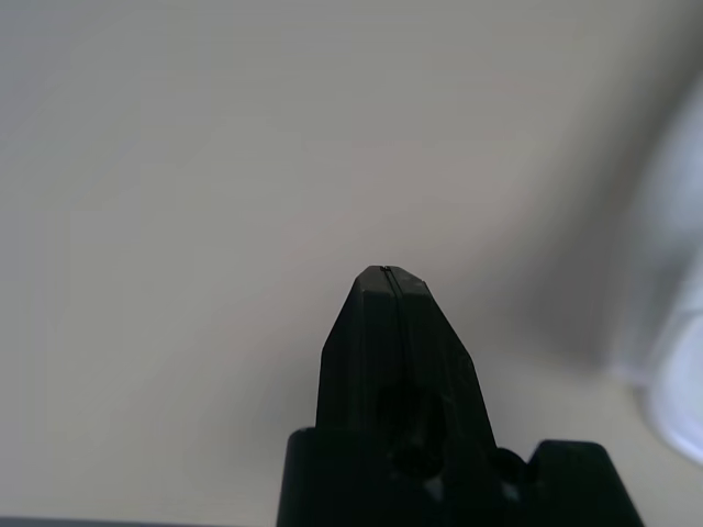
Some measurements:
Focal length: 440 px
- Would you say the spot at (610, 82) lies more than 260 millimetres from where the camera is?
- nope
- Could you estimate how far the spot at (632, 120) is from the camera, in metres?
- around 0.155 metres
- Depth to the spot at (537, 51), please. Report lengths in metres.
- around 0.180 metres
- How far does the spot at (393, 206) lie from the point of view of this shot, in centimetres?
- around 17.2 centimetres
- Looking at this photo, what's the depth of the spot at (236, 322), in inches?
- around 6.9 inches
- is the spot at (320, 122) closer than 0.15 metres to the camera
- nope
